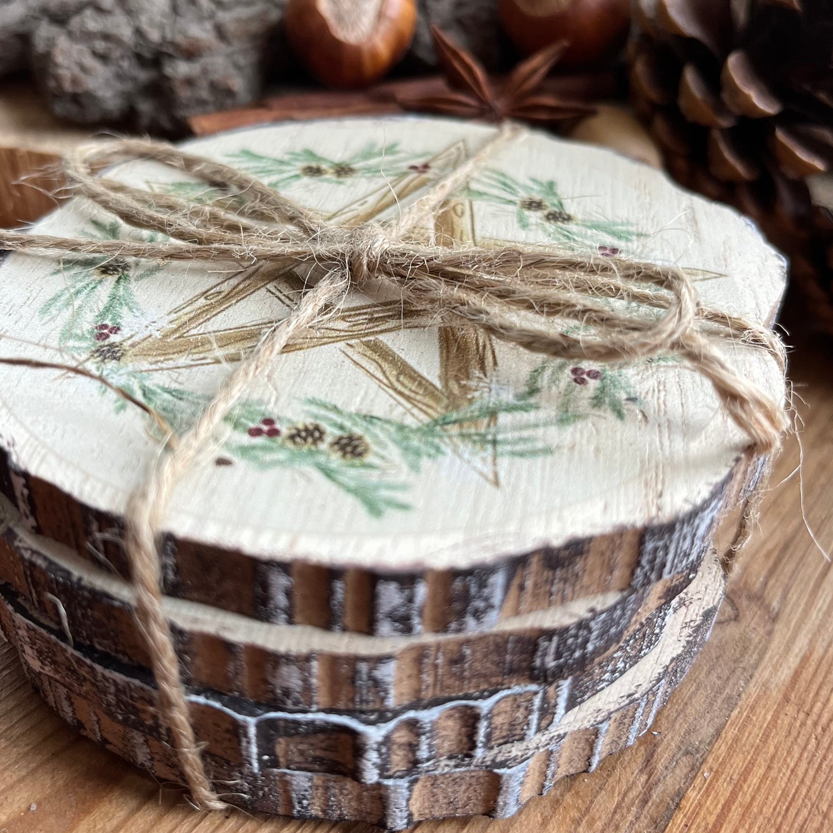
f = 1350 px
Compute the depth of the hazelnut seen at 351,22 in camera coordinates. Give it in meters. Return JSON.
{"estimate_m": 0.229}

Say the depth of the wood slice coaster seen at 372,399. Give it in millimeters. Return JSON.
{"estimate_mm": 142}

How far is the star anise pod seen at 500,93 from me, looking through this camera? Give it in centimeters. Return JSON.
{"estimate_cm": 23.3}

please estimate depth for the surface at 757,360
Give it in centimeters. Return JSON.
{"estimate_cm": 14.8}

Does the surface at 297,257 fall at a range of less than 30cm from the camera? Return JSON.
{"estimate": true}

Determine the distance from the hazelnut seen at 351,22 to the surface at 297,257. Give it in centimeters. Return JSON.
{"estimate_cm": 8.7}

